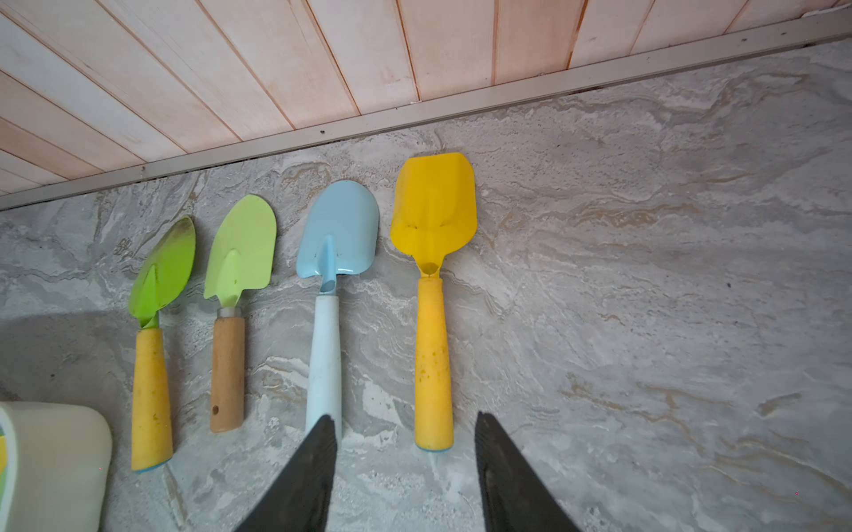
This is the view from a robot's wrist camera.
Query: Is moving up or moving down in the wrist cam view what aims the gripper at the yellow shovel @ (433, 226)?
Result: Up.
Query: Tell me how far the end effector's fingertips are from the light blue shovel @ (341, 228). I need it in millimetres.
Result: 172 mm.
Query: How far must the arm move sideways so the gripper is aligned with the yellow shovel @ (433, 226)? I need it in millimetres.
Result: 15 mm to the right.
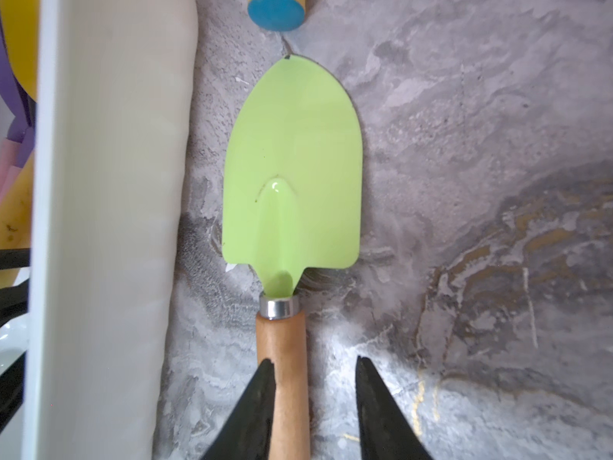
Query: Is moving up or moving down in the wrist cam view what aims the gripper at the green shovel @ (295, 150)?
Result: Up.
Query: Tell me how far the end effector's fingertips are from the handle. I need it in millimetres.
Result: 22 mm.
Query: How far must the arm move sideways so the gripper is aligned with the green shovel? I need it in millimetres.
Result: 11 mm to the left.
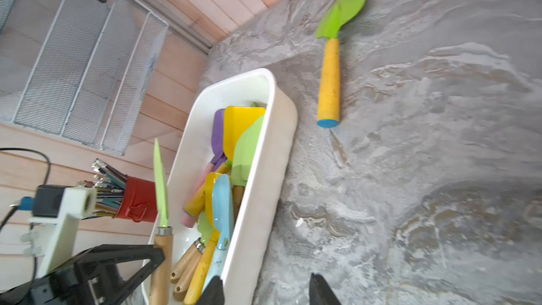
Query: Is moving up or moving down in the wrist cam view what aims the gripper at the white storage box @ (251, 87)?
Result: Up.
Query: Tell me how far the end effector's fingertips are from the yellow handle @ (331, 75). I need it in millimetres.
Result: 232 mm.
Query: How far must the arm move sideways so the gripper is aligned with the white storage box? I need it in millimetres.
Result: 28 mm to the left.
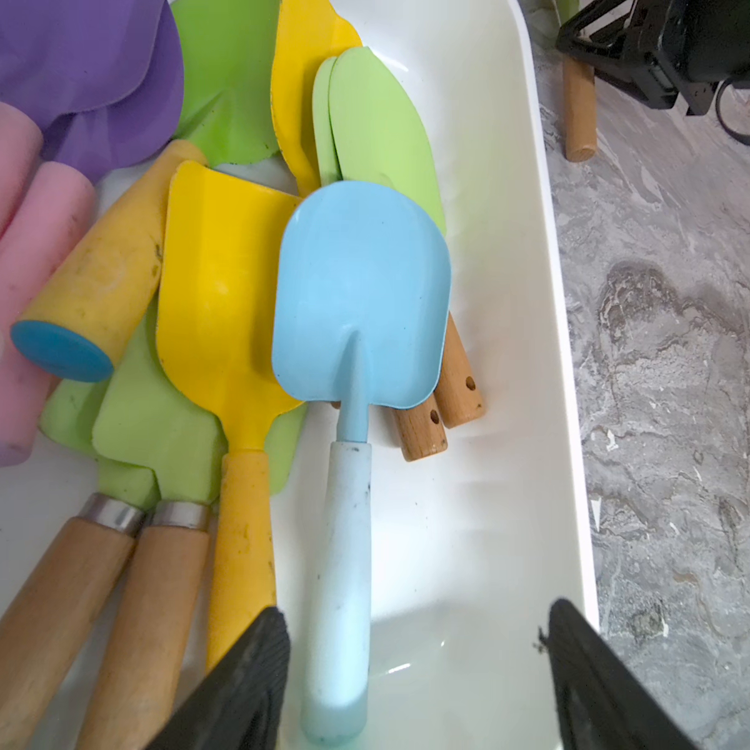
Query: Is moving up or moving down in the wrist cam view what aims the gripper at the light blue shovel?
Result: Up.
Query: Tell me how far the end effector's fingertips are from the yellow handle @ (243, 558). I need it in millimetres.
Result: 79 mm.
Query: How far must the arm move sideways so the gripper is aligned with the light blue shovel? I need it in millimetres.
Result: 22 mm to the left.
